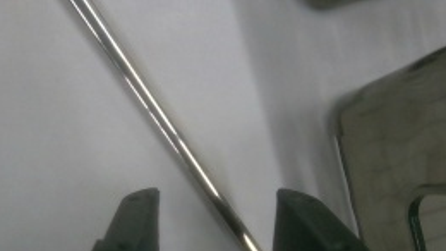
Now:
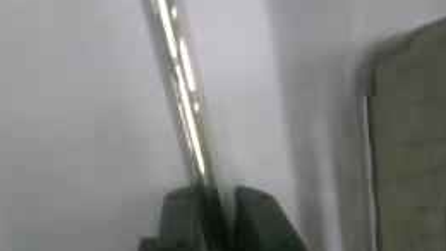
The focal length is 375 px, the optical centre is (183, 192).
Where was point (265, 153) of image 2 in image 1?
[263, 189]
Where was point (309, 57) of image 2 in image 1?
[289, 112]
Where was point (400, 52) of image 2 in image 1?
[357, 103]
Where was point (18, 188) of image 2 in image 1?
[65, 233]
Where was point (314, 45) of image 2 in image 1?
[292, 103]
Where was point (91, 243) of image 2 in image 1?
out of view
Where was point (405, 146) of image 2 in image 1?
[372, 173]
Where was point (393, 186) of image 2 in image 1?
[368, 205]
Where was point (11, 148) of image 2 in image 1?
[59, 201]
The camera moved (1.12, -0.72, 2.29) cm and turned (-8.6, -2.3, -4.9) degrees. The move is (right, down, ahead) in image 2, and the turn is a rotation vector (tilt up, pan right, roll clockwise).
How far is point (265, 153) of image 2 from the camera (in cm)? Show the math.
In image 1: (263, 189)
Lens distortion: small
Without the rotation = (263, 189) rotated by (8.6, 2.3, 4.9) degrees = (282, 140)
Parallax in x = 282 - 265 = 17 px
Pixels from centre = 282 - 183 = 99 px
Depth = (focal length * move right - pixels from centre * move ahead) / parallax = (375 * 1.12 - 99 * 2.29) / 17 = (420 - 226.71) / 17 = 193.29 / 17 = 11.4 cm
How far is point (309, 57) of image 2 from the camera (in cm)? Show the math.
In image 1: (289, 112)
Lens distortion: small
Without the rotation = (289, 112) rotated by (8.6, 2.3, 4.9) degrees = (320, 60)
Parallax in x = 320 - 309 = 11 px
Pixels from centre = 320 - 183 = 137 px
Depth = (focal length * move right - pixels from centre * move ahead) / parallax = (375 * 1.12 - 137 * 2.29) / 11 = (420 - 313.73) / 11 = 106.27 / 11 = 9.7 cm
